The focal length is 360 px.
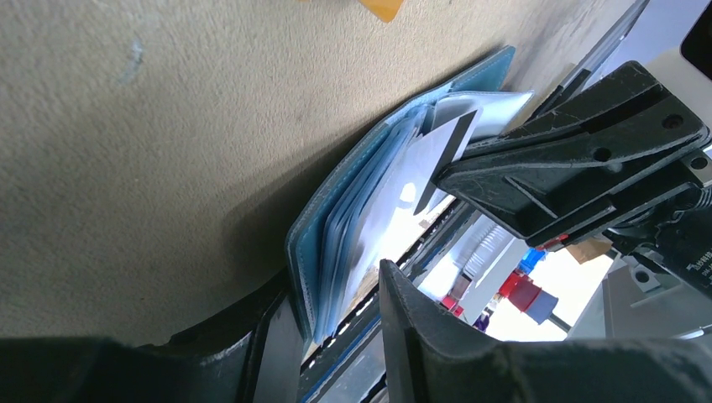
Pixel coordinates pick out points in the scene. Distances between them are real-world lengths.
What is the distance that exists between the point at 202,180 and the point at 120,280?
1.15 inches

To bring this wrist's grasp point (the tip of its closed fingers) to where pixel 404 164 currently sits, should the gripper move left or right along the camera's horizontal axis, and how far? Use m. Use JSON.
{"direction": "right", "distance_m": 0.025}

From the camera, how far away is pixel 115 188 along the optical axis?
67 millimetres

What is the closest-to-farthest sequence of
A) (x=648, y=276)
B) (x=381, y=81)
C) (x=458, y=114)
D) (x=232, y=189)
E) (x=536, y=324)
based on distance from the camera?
(x=232, y=189), (x=381, y=81), (x=458, y=114), (x=648, y=276), (x=536, y=324)

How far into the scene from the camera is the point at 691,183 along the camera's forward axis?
179 millimetres

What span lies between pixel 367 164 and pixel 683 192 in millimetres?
216

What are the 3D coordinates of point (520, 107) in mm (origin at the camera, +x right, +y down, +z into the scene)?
(88, -54, 199)

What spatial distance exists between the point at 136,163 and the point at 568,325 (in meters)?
3.152

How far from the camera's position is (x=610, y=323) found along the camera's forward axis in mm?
754

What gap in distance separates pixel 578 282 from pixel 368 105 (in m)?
3.214

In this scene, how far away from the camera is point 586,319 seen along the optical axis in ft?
8.707

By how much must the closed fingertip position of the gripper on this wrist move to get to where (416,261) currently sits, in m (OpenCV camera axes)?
(0.057, 0.027, 0.180)

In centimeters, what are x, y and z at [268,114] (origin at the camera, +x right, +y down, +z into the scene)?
(-2.2, -2.2, 8.7)

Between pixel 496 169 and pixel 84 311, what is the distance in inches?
6.62

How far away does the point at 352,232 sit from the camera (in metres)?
0.131

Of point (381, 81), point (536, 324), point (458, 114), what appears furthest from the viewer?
point (536, 324)

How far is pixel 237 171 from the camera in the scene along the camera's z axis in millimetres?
90

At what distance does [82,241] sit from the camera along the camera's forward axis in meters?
0.069

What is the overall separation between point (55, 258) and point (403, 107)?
0.355 ft

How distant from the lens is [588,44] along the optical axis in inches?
15.02

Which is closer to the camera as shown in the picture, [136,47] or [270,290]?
[136,47]

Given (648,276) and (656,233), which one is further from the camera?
(648,276)

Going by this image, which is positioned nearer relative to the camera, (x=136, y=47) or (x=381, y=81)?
(x=136, y=47)

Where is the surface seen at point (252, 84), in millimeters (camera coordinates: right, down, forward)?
(-24, -26, 78)

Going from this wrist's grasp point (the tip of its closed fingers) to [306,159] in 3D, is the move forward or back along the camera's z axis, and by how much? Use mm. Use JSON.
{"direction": "back", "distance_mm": 38}

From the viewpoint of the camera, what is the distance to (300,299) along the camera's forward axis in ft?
0.399

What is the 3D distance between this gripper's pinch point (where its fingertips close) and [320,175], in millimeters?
43
